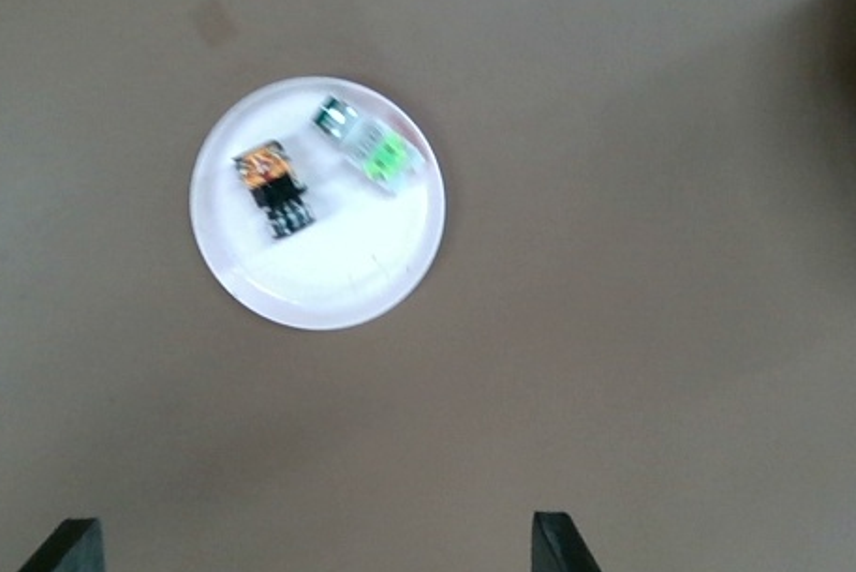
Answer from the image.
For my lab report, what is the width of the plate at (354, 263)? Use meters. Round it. roughly 0.19 metres
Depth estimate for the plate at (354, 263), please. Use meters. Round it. roughly 0.55 metres
